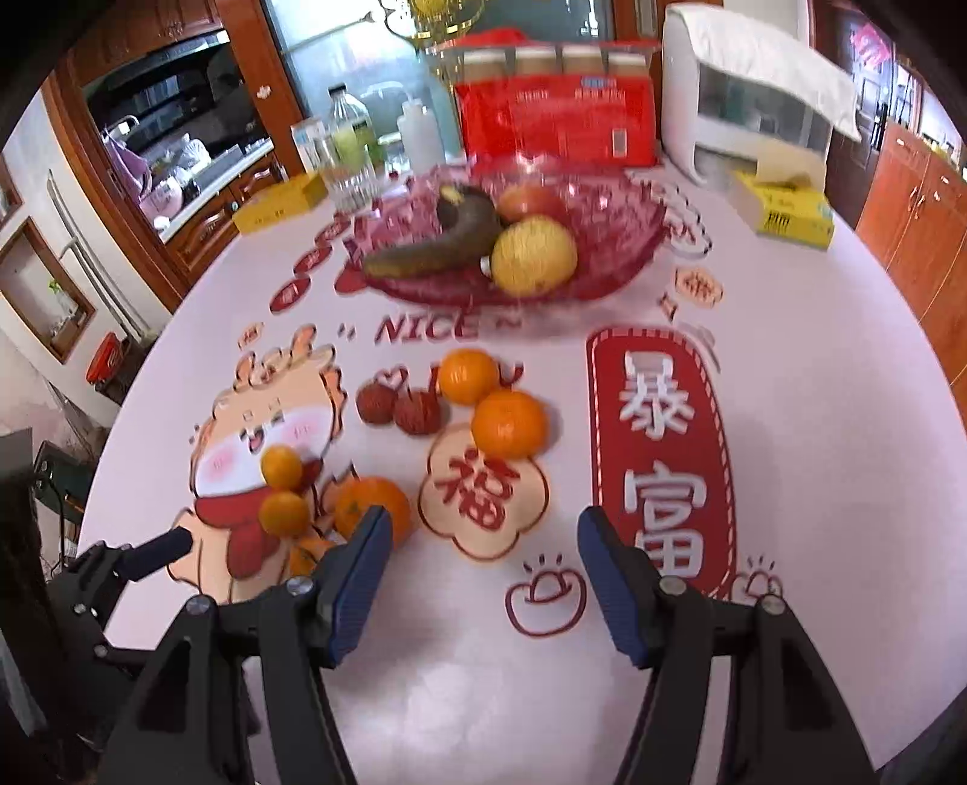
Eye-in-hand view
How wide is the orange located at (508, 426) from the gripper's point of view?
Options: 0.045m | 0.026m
0.045m
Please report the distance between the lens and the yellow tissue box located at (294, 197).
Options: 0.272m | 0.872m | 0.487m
0.487m
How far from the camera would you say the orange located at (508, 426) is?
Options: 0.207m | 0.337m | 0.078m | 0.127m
0.207m
